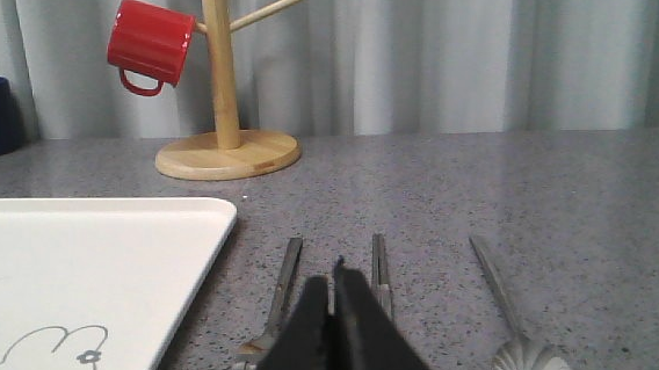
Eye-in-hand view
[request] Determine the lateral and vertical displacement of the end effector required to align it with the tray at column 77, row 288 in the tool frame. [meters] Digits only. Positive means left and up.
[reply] [0.157, -0.128]
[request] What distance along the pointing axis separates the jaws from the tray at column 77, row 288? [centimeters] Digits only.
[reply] 20.6
